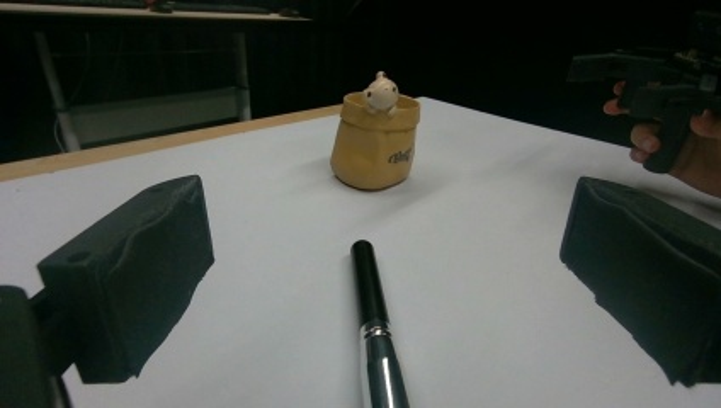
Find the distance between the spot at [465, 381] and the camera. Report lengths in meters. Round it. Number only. 0.18
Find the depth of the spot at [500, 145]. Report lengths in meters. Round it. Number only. 0.52
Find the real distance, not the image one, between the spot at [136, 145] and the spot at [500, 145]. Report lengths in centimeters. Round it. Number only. 48
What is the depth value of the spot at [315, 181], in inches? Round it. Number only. 15
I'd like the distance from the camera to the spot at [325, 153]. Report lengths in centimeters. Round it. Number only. 43
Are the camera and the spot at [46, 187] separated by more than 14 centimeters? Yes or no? Yes
